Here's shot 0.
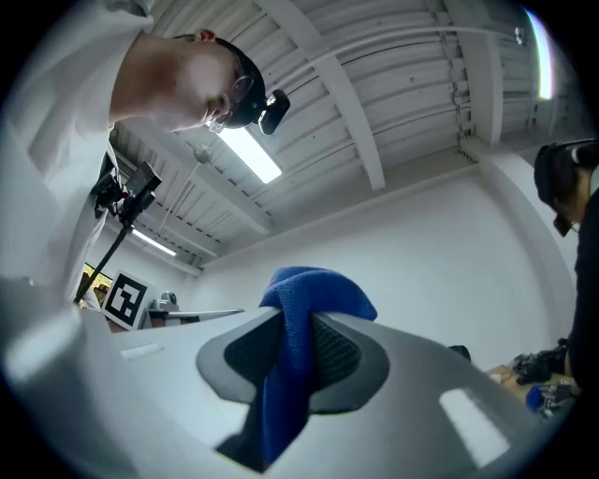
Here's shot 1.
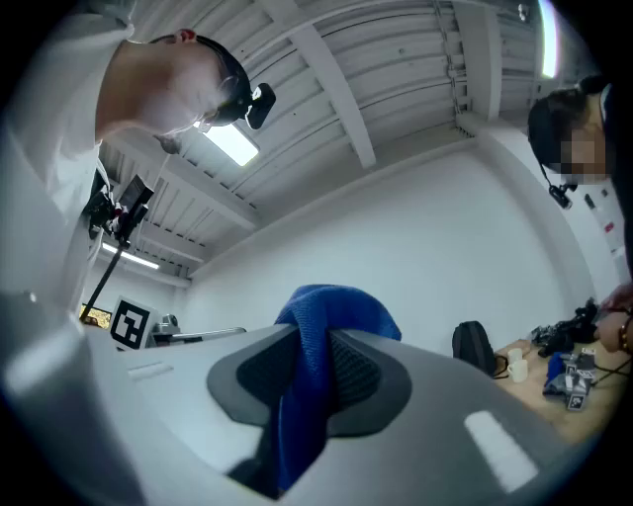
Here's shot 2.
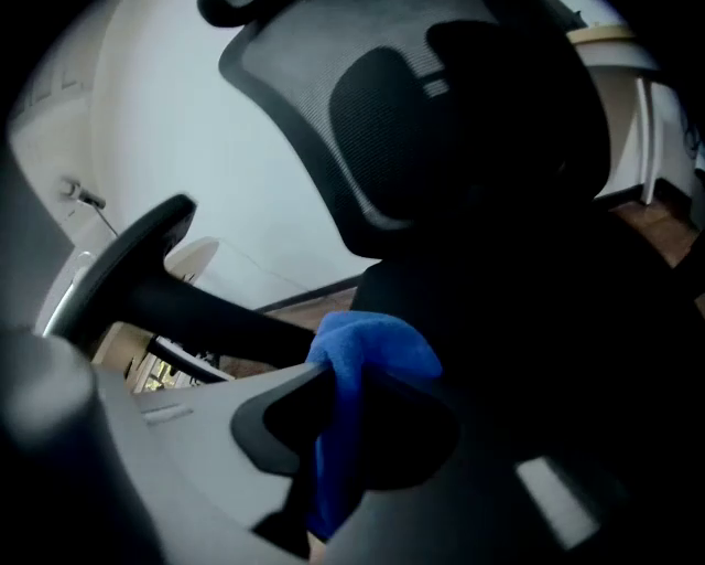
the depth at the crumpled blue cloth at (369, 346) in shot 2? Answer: Around 4 inches.
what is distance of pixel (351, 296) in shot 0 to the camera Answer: Around 4 inches.
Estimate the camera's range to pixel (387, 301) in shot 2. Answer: Around 8 inches.
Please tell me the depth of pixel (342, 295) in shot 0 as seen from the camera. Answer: Around 4 inches.
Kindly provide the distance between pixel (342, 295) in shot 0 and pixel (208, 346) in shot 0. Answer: Around 4 inches.
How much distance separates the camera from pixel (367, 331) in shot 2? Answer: Around 4 inches.
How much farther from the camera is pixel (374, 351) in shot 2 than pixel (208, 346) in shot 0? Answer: 2 inches.
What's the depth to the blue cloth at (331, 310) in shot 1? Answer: Around 4 inches.
